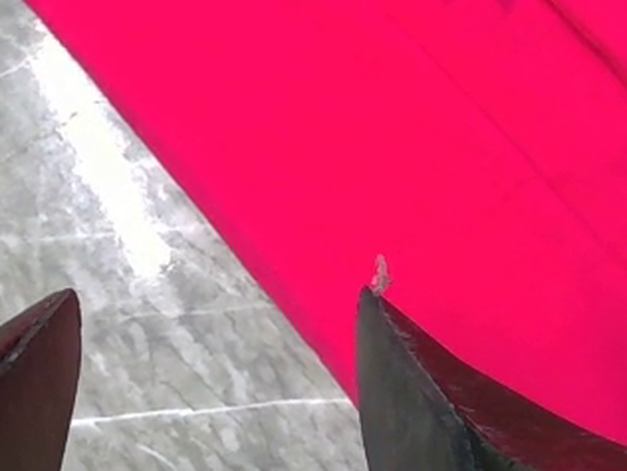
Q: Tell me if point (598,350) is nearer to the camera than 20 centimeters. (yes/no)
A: No
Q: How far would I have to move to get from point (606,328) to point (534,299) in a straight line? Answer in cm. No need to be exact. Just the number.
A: 3
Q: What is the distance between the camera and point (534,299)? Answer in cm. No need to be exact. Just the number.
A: 30
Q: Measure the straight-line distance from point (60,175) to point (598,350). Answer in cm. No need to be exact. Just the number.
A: 23
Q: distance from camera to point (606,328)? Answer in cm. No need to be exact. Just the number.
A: 30
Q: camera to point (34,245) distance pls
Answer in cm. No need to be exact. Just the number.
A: 33
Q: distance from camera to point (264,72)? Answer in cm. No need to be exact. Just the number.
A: 32
